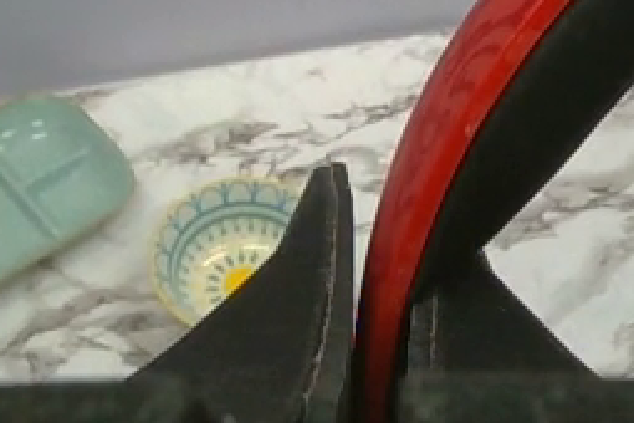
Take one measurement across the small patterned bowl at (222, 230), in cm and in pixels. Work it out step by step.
Physical span ~ 11.1 cm
Edge pixels: (158, 294), (272, 179)
Apparent span = sqrt((272 - 158)**2 + (294 - 179)**2) = 162 px
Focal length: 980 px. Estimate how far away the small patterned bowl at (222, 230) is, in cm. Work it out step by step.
Distance = focal length * physical span / apparent span = 980 * 11.1 / 162 = 67.1 cm
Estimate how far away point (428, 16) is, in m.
0.891
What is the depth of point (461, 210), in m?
0.099
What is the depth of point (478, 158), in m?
0.098
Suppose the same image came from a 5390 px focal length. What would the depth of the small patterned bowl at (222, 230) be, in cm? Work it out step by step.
Distance = focal length * physical span / apparent span = 5390 * 11.1 / 162 = 369.3 cm
